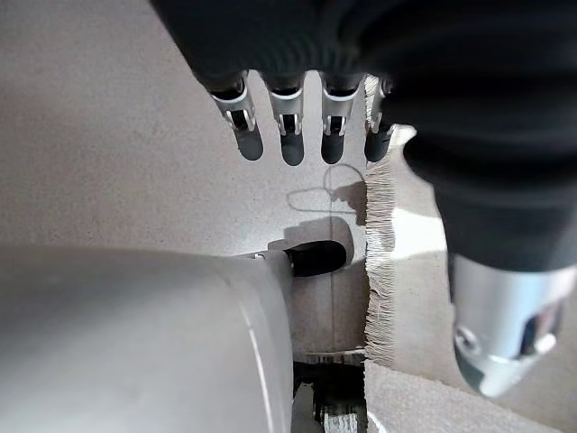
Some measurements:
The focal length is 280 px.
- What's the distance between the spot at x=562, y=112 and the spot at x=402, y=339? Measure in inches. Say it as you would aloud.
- twelve inches
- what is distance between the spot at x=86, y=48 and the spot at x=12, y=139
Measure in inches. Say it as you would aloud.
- eleven inches
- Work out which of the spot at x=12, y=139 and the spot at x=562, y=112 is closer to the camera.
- the spot at x=562, y=112
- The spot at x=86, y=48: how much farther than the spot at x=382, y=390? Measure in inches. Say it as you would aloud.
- thirteen inches
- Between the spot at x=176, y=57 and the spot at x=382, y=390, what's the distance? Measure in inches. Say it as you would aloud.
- twenty-nine inches
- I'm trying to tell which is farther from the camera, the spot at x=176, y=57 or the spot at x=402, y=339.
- the spot at x=176, y=57
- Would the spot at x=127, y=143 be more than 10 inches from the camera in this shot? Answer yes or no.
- yes
